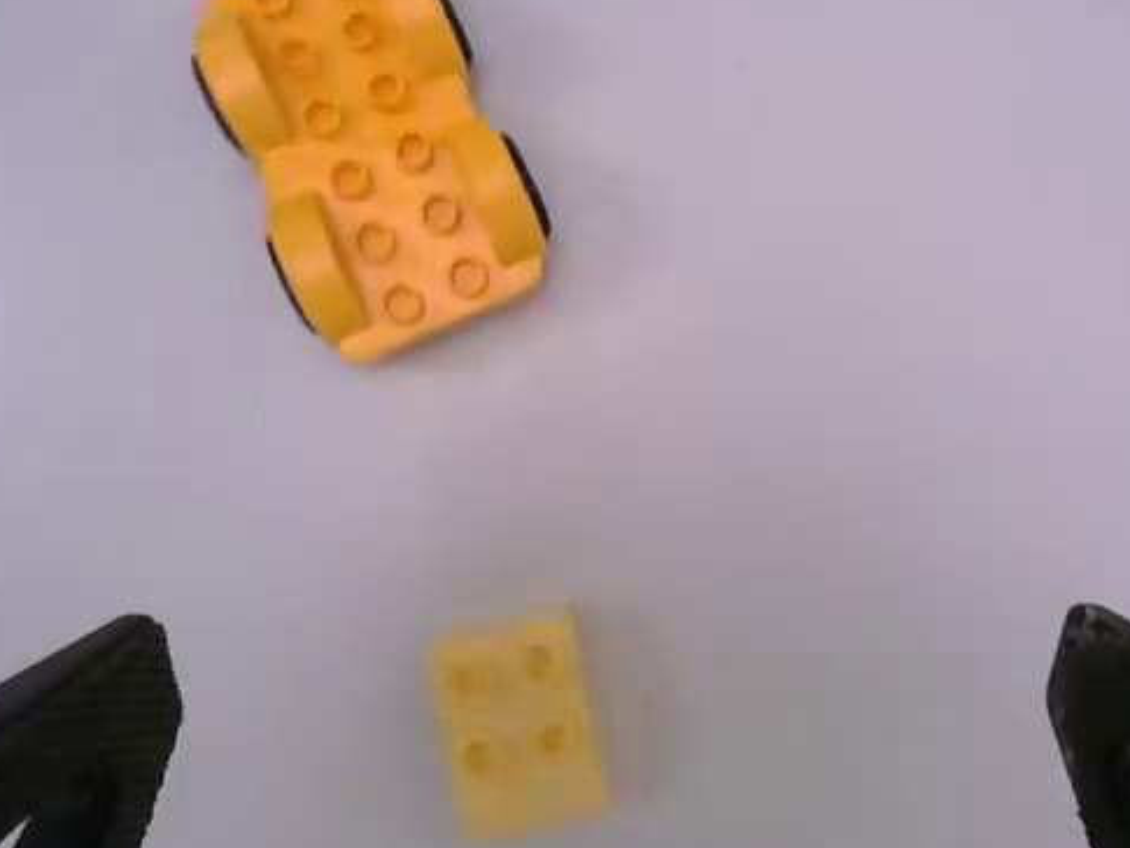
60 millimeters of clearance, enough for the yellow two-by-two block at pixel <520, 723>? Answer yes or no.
yes
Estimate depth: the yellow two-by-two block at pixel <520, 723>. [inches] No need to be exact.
I'd estimate 8 inches.
